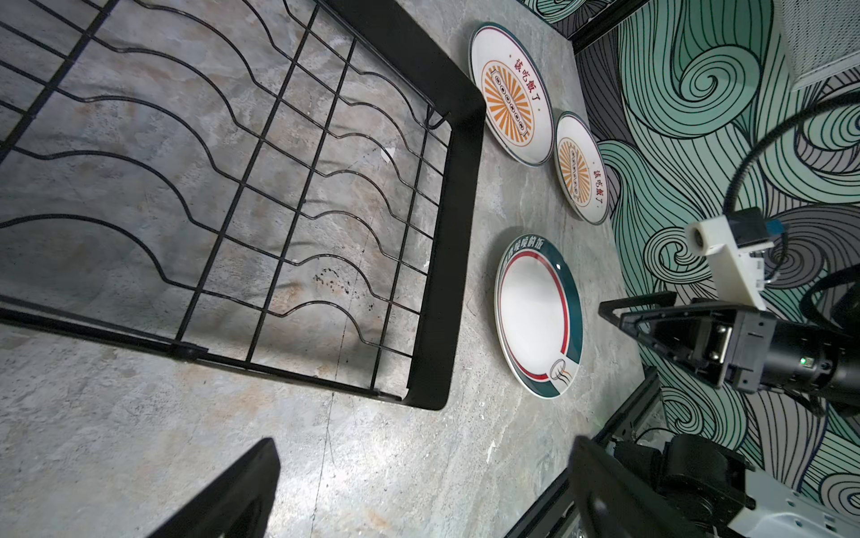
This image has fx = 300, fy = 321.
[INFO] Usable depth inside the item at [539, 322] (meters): 0.018
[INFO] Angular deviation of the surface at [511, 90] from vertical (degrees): 88
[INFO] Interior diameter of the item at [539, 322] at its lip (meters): 0.185
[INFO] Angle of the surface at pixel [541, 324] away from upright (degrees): 88
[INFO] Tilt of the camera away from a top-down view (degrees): 41
